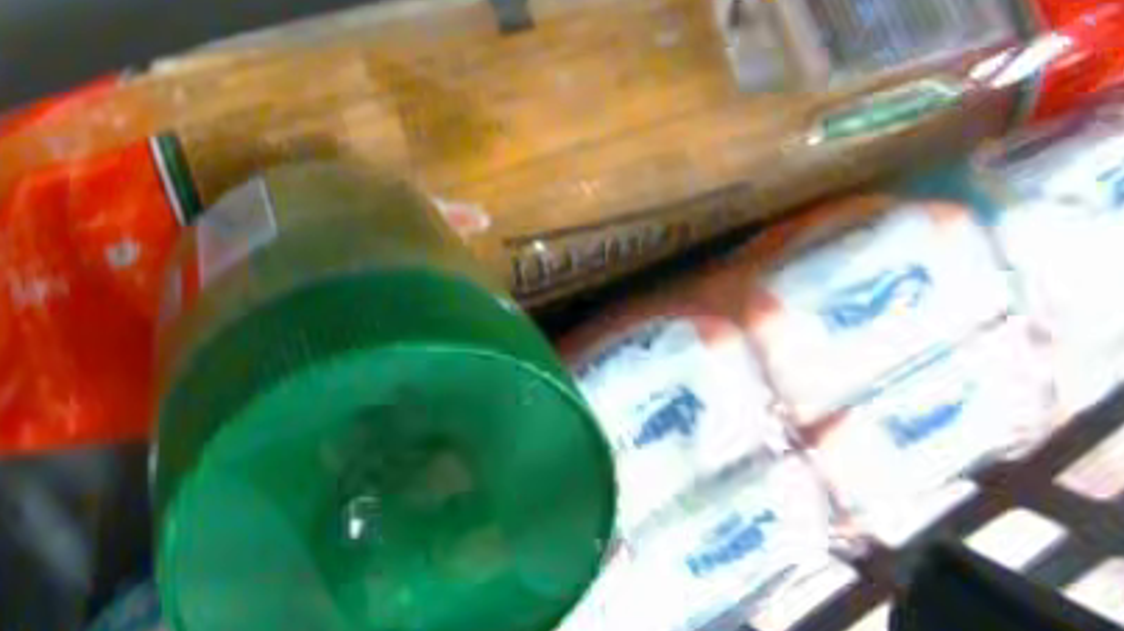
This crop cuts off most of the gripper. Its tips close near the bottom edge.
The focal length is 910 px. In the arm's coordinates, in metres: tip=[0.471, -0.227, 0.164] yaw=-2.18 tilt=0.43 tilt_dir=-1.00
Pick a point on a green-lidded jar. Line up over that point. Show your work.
Green-lidded jar: pixel (369, 476)
Going straight down, the gripper lands at: (406, 572)
Error right in the image ≈ -0.004 m
Error up in the image ≈ 0.012 m
Image right, in the arm's axes = (cos(yaw), sin(yaw)) = (cos(-2.18), sin(-2.18)) = (-0.572, -0.820)
Image up, in the arm's axes = (-sin(yaw), cos(yaw)) = (0.820, -0.572)
Move = error right × image right + error up × image up = -0.004 × (-0.572, -0.820) + 0.012 × (0.820, -0.572) = (0.012, -0.004) m
Goal = tip + move = (0.471, -0.227) + (0.012, -0.004) = (0.483, -0.231) m
Distance to move = √(0.012² + (-0.004)²) = 0.013 m
Lined up before moving (within 0.02 m)? 0.013 < 0.02, so yes
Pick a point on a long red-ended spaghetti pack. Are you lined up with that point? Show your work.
Long red-ended spaghetti pack: pixel (595, 60)
Going straight down, the gripper lands at: (406, 572)
Error right in the image ≈ 0.051 m
Error up in the image ≈ 0.075 m
Image right, in the arm's axes = (cos(yaw), sin(yaw)) = (cos(-2.18), sin(-2.18)) = (-0.572, -0.820)
Image up, in the arm's axes = (-sin(yaw), cos(yaw)) = (0.820, -0.572)
Move = error right × image right + error up × image up = 0.051 × (-0.572, -0.820) + 0.075 × (0.820, -0.572) = (0.032, -0.085) m
Goal = tip + move = (0.471, -0.227) + (0.032, -0.085) = (0.503, -0.312) m
Distance to move = √(0.032² + (-0.085)²) = 0.091 m
Lined up (within 0.02 m)? 0.091 ≥ 0.02, so no
